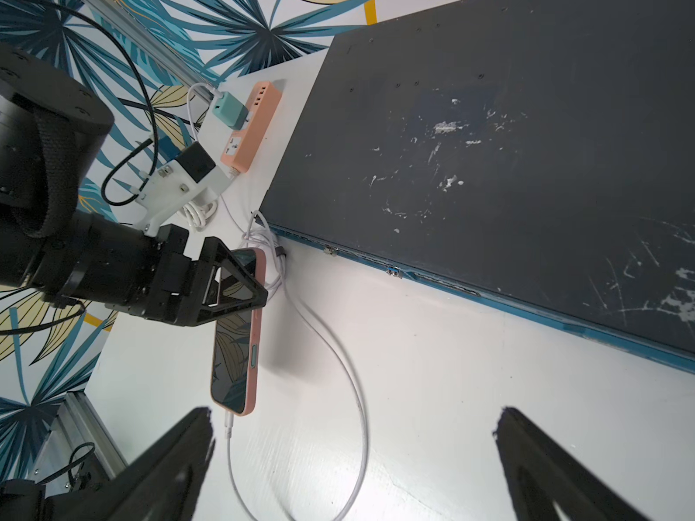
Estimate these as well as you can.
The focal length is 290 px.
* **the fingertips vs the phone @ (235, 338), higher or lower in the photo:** lower
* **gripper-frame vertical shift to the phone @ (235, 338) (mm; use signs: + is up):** -108
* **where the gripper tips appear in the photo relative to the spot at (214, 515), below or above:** above
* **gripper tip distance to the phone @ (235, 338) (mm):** 226
